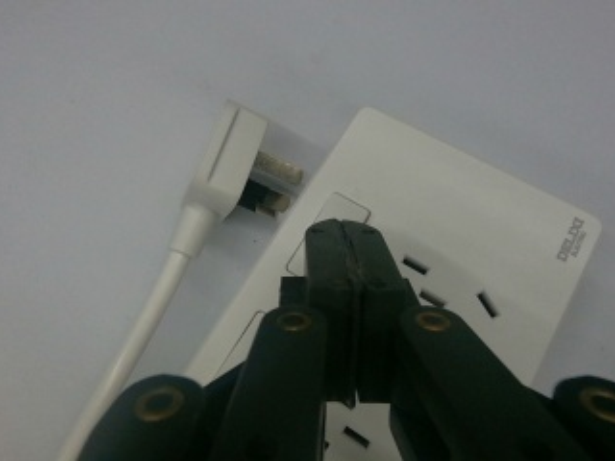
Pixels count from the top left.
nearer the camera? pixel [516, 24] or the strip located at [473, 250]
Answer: strip located at [473, 250]
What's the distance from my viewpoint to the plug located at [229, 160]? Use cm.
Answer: 13.0
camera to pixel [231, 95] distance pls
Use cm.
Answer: 17.8
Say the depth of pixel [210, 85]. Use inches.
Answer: 7.1
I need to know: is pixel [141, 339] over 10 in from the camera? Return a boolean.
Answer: false
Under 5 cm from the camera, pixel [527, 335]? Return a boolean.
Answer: false
